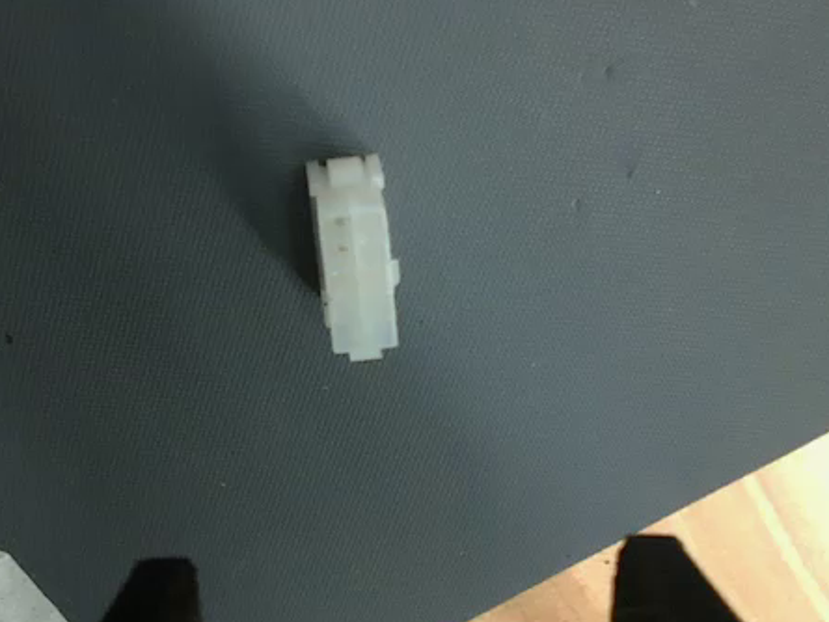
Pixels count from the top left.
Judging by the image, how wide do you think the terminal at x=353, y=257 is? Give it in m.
0.012 metres
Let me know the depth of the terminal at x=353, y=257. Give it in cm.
16.6 centimetres
